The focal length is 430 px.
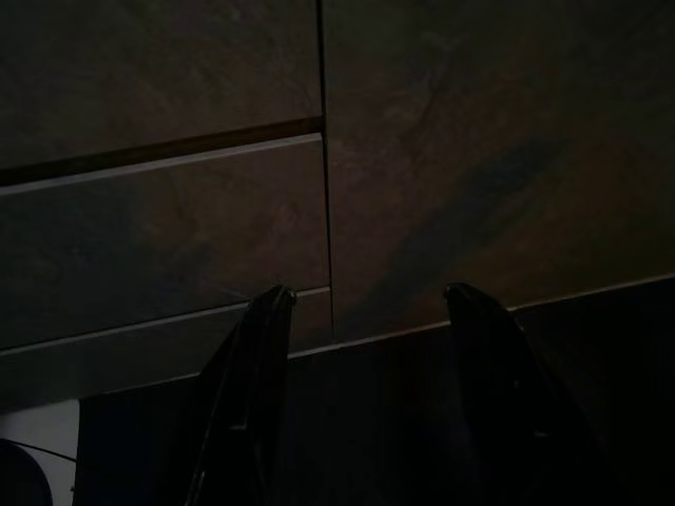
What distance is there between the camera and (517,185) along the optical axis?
407mm

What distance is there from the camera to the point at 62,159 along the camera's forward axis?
0.918 feet

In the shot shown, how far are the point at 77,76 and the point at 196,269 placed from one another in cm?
23.5

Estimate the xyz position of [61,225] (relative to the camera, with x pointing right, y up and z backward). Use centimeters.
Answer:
(-21.9, 1.8, -33.6)

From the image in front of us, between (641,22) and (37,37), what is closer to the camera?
(37,37)

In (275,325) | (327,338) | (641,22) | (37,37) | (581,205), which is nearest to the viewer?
(275,325)

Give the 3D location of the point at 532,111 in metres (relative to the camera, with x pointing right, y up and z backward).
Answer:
(0.144, 0.103, -0.322)

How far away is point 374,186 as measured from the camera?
367mm

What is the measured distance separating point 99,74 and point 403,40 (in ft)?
0.555

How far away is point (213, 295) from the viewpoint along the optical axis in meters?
0.490

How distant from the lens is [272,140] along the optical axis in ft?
0.981

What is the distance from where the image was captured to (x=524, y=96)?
0.307 meters

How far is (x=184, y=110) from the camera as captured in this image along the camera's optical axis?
0.262 m

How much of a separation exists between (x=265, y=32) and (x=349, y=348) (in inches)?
24.12

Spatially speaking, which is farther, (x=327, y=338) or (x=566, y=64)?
(x=327, y=338)

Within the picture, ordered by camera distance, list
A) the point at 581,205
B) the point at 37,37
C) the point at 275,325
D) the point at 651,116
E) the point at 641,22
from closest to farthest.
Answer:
the point at 275,325 < the point at 37,37 < the point at 641,22 < the point at 651,116 < the point at 581,205

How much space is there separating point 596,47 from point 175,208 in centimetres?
32.3

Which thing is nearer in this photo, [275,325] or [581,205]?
[275,325]

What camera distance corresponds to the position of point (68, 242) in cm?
35.8

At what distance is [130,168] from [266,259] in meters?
0.178

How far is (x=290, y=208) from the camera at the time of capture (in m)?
0.374

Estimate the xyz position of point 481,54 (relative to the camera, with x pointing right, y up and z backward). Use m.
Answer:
(0.088, 0.121, -0.267)

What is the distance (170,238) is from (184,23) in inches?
8.21
